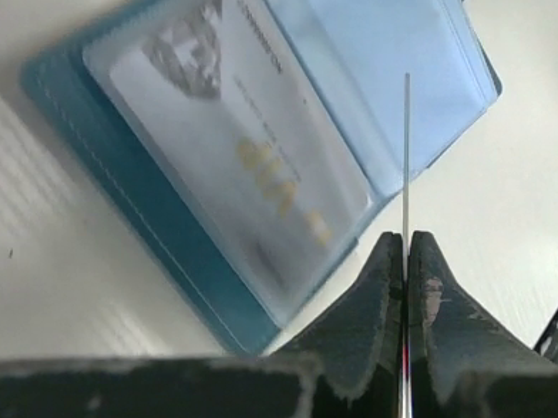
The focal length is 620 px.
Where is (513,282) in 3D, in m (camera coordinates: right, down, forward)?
(0.112, 0.036, 0.282)

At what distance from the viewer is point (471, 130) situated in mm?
263

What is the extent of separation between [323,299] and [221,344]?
0.040 m

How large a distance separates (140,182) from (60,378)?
5.37 inches

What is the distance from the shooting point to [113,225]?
0.174 m

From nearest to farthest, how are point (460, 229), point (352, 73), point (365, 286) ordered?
point (365, 286) → point (352, 73) → point (460, 229)

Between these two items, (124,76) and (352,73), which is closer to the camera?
(124,76)

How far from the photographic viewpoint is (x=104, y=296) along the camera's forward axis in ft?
0.568

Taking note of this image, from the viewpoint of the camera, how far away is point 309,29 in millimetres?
197

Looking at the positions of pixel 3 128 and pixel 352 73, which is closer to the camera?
pixel 3 128

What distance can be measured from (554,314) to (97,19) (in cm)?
25.4

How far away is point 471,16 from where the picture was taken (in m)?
0.262

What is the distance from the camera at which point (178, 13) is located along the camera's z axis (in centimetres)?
17.5

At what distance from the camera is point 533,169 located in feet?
0.960

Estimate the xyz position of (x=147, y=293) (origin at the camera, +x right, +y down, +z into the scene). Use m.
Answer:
(-0.034, 0.022, 0.179)

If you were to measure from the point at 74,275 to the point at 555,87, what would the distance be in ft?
0.830

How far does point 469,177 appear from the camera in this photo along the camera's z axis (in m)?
0.262

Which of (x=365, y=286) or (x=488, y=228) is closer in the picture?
(x=365, y=286)

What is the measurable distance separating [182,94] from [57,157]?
1.35 inches

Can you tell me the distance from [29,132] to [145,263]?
0.144 ft

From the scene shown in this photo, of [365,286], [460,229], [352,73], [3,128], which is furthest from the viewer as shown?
[460,229]

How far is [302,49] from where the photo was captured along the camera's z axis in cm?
19.5

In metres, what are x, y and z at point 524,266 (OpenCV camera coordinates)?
(0.120, 0.029, 0.288)
